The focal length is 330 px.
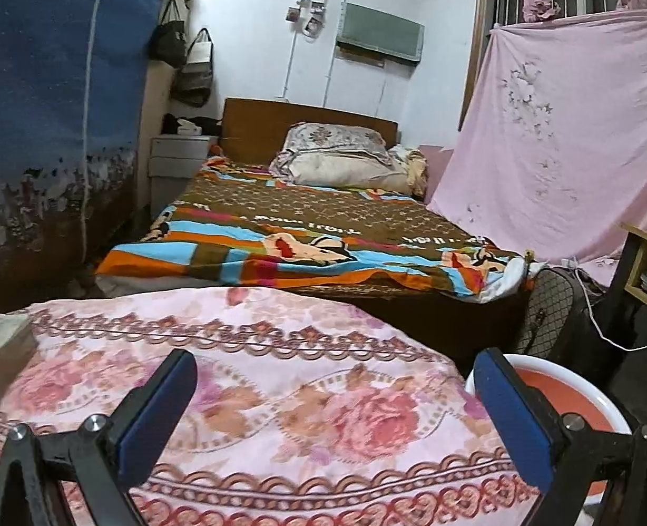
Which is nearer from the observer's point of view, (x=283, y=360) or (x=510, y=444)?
(x=510, y=444)

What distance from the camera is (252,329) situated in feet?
0.999

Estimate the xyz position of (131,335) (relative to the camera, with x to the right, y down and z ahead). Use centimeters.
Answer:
(-18.6, 7.1, 27.0)

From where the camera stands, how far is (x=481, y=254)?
1.055m

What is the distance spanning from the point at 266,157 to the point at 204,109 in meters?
0.671

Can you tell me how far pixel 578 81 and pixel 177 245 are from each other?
1.594 m

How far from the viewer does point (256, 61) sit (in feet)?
7.206

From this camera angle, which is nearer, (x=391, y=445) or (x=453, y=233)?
(x=391, y=445)

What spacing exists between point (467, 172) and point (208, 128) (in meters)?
1.819

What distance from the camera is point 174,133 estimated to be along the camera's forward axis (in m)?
2.022

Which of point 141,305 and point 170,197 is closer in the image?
point 141,305

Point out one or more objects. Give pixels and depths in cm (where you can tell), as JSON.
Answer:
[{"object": "orange bin", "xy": [596, 400]}, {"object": "bed", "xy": [316, 237], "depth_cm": 104.2}, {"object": "pink floral cloth", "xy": [285, 400], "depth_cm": 24.3}]

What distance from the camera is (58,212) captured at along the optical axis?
32.51 inches

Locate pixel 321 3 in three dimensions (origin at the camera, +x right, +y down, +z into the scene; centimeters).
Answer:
(-3.6, -215.2, 206.0)

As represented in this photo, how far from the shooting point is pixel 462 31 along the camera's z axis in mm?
1669

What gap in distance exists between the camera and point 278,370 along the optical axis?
0.271 m

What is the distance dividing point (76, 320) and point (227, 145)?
7.506ft

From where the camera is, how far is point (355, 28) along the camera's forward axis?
6.992ft
